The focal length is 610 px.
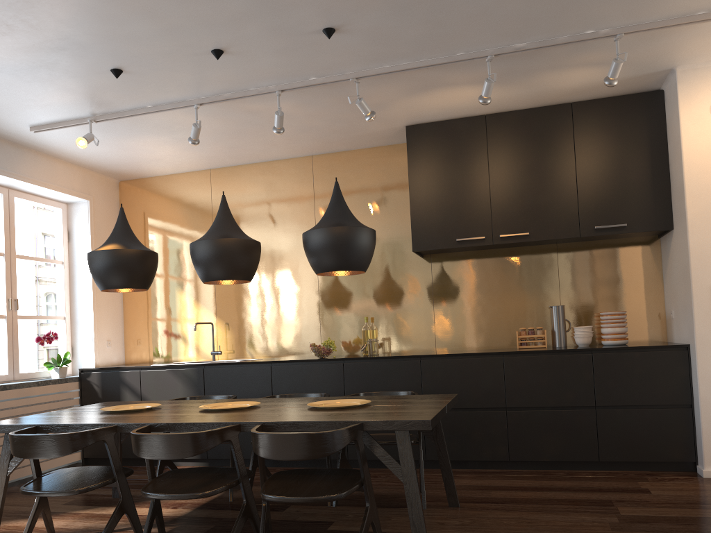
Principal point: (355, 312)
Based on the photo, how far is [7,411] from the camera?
4.86m

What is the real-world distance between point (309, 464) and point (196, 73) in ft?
10.1

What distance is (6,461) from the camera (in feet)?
11.0

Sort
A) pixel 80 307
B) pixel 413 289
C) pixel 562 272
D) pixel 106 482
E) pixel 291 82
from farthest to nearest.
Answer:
pixel 80 307 > pixel 413 289 > pixel 562 272 > pixel 291 82 > pixel 106 482

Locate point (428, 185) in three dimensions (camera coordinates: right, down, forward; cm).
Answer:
(59, -104, 503)

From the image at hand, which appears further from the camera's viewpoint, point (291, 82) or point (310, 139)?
point (310, 139)

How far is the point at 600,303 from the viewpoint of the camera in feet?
16.7

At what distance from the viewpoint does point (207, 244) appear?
3.41m

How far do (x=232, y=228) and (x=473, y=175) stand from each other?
2.25 m

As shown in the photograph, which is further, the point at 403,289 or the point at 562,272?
the point at 403,289

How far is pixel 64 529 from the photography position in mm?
3648

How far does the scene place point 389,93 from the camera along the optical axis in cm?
441

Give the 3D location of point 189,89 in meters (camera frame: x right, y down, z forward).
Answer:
(-1.13, -1.52, 4.18)

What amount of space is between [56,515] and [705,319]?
446cm

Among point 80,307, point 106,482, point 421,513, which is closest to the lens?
point 421,513

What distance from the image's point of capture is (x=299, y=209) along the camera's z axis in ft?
19.1

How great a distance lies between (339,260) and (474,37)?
161cm

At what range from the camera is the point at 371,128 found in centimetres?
513

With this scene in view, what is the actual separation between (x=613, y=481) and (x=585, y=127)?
2622 millimetres

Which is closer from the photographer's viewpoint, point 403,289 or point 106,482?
point 106,482

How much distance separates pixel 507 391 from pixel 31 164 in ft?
14.4

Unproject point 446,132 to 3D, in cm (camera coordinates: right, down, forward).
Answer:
(74, -147, 500)

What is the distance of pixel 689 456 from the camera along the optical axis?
4259mm
